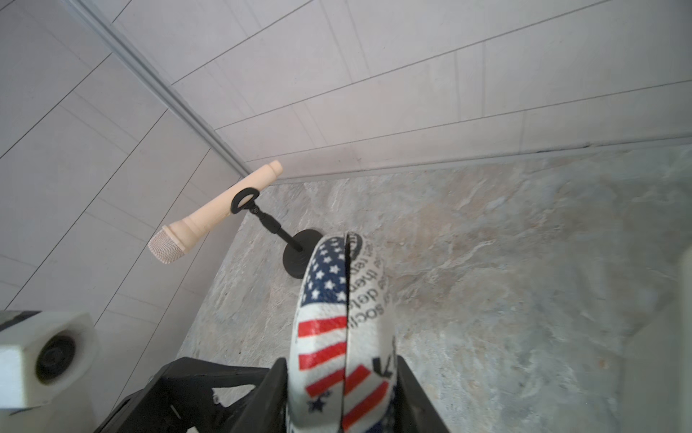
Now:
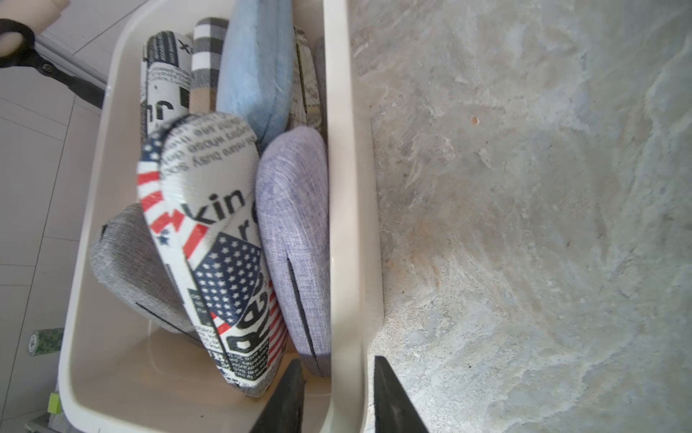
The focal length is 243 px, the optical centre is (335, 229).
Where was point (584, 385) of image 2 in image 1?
out of view
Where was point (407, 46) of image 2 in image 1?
[530, 259]
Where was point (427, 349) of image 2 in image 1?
out of view
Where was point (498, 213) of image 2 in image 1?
out of view
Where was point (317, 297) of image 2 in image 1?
out of view
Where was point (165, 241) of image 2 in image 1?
moved
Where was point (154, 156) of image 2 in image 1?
moved
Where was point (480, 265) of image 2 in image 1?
out of view
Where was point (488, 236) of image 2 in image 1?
out of view
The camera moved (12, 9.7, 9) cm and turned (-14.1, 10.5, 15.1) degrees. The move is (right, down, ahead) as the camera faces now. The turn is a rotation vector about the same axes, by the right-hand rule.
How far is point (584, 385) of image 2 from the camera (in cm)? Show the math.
Same point in image 1: out of view, so can't triangulate
Depth ≈ 19.3 cm
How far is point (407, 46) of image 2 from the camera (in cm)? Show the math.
Same point in image 1: (530, 259)
Lens distortion: small, but non-square pixels can throw off triangulation
Depth ≈ 31.1 cm
